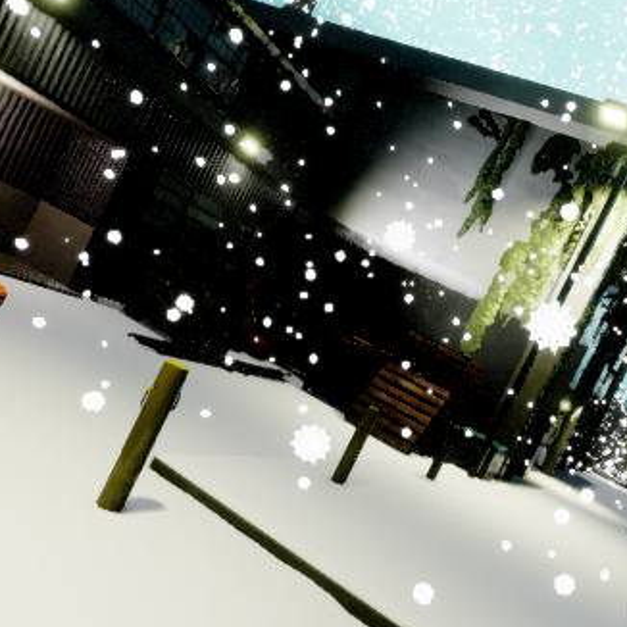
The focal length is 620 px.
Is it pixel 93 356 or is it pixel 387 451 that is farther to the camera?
pixel 387 451

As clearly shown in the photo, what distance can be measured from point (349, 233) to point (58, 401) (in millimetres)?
16314

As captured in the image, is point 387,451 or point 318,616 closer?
point 318,616

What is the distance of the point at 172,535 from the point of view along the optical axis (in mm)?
5248

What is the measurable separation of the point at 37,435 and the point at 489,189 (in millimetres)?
15402

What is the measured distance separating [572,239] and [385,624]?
14.6 m

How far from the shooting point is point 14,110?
1555 centimetres

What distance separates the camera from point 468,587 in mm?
6489

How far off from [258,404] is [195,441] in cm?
425

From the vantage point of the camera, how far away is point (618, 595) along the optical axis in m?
9.17

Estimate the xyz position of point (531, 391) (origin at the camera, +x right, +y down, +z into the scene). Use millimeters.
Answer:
(6045, 2131, 16076)

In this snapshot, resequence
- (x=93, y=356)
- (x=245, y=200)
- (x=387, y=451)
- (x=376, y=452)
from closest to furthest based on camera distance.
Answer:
(x=93, y=356), (x=376, y=452), (x=387, y=451), (x=245, y=200)

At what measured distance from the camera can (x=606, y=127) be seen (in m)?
16.3

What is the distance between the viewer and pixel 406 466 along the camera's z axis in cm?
1211

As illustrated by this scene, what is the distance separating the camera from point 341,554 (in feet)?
19.4

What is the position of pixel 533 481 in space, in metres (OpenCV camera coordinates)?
(7.65, 5.82, 19.86)

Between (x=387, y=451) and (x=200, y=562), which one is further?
(x=387, y=451)

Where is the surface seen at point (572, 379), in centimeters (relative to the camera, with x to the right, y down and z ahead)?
(869, 219, 1933)

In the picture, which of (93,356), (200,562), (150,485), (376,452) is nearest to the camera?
(200,562)

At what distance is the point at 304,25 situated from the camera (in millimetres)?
22307

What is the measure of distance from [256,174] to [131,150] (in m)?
4.49

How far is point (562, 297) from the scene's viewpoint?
47.3 feet

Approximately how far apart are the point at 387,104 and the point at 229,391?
12785mm
